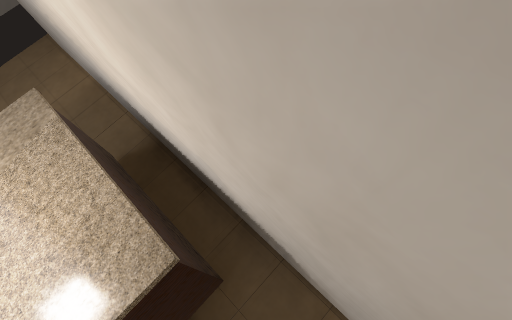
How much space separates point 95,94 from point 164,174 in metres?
1.387

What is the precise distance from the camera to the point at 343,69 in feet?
0.712

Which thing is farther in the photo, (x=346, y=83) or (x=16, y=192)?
(x=16, y=192)

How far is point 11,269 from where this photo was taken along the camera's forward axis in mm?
1383

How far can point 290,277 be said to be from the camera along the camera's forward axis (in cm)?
202.7

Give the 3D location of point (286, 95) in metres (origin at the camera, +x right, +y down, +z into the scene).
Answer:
(0.032, -0.067, 0.310)

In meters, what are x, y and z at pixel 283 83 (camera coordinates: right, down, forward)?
(0.027, -0.076, 0.296)

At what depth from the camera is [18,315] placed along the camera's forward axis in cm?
127.6

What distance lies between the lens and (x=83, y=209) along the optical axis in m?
1.465

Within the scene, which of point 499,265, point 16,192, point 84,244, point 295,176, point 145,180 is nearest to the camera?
point 499,265

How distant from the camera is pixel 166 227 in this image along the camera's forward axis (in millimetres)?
1886

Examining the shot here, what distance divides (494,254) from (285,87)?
0.230 metres

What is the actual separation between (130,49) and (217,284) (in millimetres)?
1662

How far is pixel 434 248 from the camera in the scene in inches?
12.49

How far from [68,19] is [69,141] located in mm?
753

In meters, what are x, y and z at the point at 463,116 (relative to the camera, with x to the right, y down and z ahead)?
(0.119, -0.025, 0.172)

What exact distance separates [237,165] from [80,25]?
783mm

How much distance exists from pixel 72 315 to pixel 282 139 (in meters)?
1.325

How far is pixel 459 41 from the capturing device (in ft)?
0.468

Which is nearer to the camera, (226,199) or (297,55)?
(297,55)

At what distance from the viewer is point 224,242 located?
7.276ft

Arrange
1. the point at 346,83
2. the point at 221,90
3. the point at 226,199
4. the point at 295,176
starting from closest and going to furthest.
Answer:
1. the point at 346,83
2. the point at 221,90
3. the point at 295,176
4. the point at 226,199

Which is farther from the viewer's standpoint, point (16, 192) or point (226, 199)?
point (226, 199)
